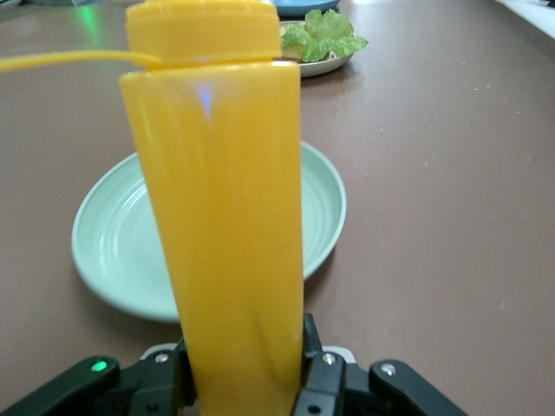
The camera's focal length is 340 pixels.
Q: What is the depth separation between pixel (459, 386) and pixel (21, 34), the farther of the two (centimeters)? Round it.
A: 48
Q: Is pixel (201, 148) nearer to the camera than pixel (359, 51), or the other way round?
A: pixel (201, 148)
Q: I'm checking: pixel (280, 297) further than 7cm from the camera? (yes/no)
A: yes
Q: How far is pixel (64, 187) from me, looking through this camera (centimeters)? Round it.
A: 31
